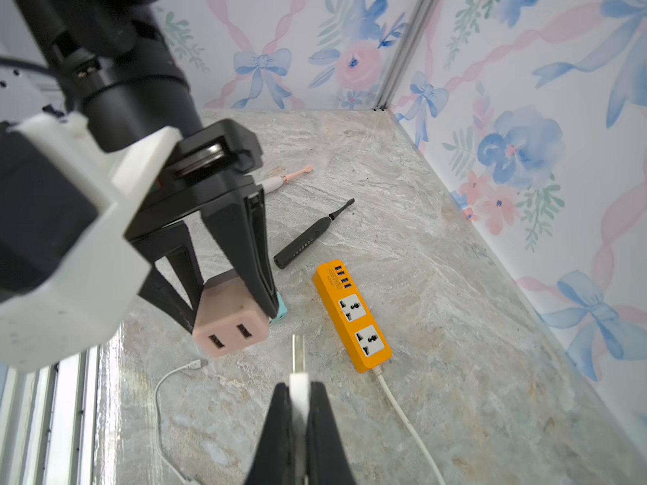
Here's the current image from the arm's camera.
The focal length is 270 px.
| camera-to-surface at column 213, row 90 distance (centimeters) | 65.6 |
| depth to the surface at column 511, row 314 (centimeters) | 53.6 |
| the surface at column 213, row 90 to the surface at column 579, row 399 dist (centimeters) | 93.2 |
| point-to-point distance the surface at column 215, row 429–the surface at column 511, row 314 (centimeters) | 53.4 |
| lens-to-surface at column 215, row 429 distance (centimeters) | 31.6 |
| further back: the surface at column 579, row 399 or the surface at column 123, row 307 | surface at column 579, row 399 |
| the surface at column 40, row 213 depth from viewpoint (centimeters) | 5.3 |
